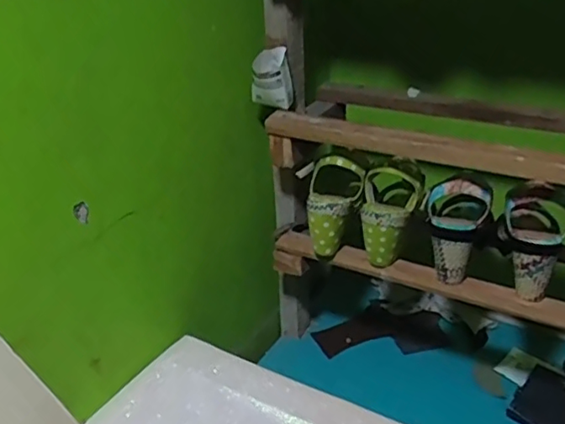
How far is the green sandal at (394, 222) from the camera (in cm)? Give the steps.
Edge pixels: (405, 172), (371, 264)
True span ~ 13.7 cm
Apparent span = sqrt((405 - 371)**2 + (264 - 172)**2) = 98 px
Focal length ~ 600 px
Depth = focal length * true span / apparent span = 600 * 13.7 / 98 = 83.9 cm
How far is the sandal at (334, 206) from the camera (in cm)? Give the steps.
Edge pixels: (344, 156), (317, 256)
True span ~ 14.8 cm
Apparent span = sqrt((344 - 317)**2 + (256 - 156)**2) = 104 px
Depth = focal length * true span / apparent span = 600 * 14.8 / 104 = 85.4 cm
